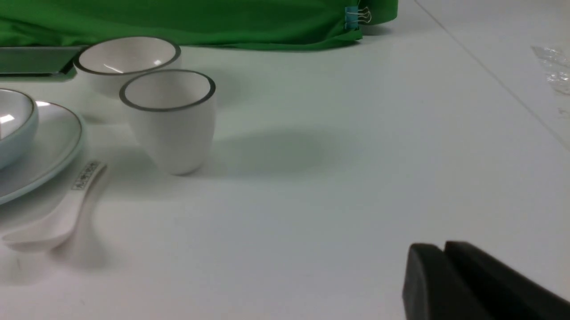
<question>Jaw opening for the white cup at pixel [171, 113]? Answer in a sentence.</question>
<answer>The real width of the white cup at pixel [171, 113] is roughly 6.9 cm.</answer>
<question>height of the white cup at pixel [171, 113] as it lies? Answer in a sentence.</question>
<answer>The white cup at pixel [171, 113] stands 7.8 cm high.</answer>
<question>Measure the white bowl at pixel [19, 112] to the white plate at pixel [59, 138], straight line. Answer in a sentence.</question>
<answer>A string stretched from the white bowl at pixel [19, 112] to the white plate at pixel [59, 138] would measure 4.0 cm.</answer>
